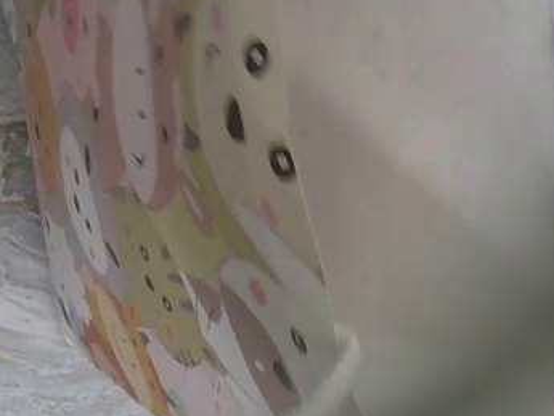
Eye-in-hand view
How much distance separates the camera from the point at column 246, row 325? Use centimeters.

12.8

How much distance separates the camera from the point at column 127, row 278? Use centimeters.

18.8

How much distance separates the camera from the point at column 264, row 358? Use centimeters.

12.8

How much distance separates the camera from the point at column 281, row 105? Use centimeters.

9.5

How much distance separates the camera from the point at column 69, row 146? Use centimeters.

20.5

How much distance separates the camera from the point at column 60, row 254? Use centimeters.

27.0

